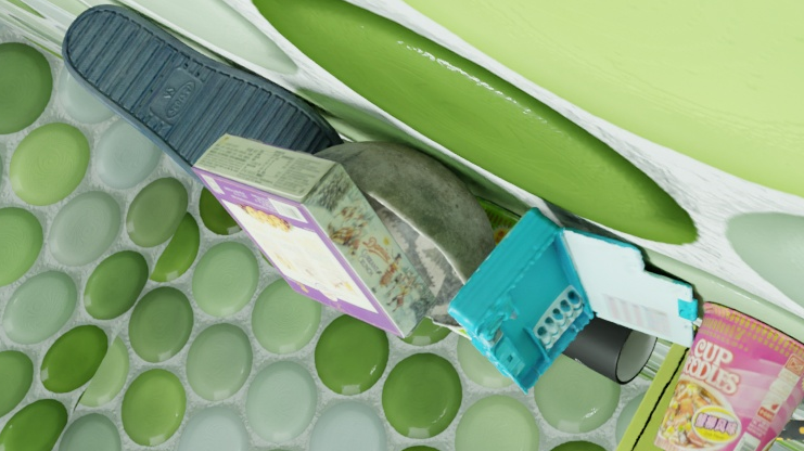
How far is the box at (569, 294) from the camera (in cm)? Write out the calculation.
Edge pixels: (528, 210), (690, 344)
Physical size across the line of sight ≈ 15.7 cm
Size in the image = sqrt((690 - 528)^2 + (344 - 210)^2) = 210 px
Focal length ≈ 1000 px
Distance from the camera = focal length * physical size / size in the image = 1000 * 15.7 / 210 = 74.8 cm
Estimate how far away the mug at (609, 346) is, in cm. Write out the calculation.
Edge pixels: (580, 331), (645, 366)
Physical size across the line of sight ≈ 7.6 cm
Size in the image = sqrt((645 - 580)^2 + (366 - 331)^2) = 74 px
Distance from the camera = focal length * physical size / size in the image = 1000 * 7.6 / 74 = 102.7 cm
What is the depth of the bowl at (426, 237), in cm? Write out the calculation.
Edge pixels: (332, 146), (459, 329)
Physical size across the line of sight ≈ 16.9 cm
Size in the image = sqrt((459 - 332)^2 + (329 - 146)^2) = 223 px
Distance from the camera = focal length * physical size / size in the image = 1000 * 16.9 / 223 = 75.8 cm
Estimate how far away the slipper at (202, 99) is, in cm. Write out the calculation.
Edge pixels: (76, 17), (331, 147)
Physical size across the line of sight ≈ 24.0 cm
Size in the image = sqrt((331 - 76)^2 + (147 - 17)^2) = 286 px
Distance from the camera = focal length * physical size / size in the image = 1000 * 24.0 / 286 = 83.9 cm
